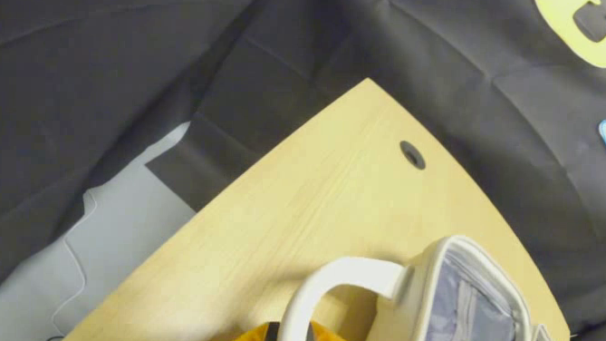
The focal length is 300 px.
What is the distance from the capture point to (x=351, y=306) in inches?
8.37

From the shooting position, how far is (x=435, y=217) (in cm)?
39.3

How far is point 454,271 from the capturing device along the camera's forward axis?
241 mm

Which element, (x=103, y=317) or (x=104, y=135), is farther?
(x=104, y=135)

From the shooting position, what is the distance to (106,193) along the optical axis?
2.868 feet

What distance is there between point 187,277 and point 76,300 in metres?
0.834

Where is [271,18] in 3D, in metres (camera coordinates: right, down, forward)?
(-0.098, -0.584, 0.848)

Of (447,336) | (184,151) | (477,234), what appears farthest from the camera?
(184,151)

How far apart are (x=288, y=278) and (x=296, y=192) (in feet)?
0.318

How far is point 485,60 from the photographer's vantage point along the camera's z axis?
0.620m

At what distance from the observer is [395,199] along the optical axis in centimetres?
36.1

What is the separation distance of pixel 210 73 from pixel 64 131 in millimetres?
587

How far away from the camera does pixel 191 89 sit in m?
0.938

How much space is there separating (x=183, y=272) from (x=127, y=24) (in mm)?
571

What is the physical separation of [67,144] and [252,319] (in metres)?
0.660

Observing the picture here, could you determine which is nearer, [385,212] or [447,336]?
[447,336]

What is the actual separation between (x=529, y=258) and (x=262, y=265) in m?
0.771

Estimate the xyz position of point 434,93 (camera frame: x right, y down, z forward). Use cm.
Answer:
(37.0, -25.6, 74.0)

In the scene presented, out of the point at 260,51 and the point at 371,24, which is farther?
the point at 260,51

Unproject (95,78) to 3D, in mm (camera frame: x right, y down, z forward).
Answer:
(-436, -243, 477)

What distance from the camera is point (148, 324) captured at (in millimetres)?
136

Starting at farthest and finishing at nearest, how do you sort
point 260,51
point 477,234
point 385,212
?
point 260,51 → point 477,234 → point 385,212

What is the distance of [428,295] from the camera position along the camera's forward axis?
16.1 centimetres
